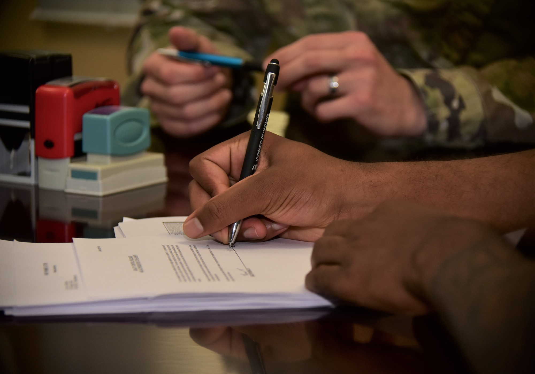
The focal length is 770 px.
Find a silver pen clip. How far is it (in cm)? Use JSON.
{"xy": [266, 97], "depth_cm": 52.5}
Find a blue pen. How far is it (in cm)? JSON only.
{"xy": [210, 59], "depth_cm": 78.3}
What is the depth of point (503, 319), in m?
0.361
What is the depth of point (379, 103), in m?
0.783
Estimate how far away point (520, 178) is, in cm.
53.7
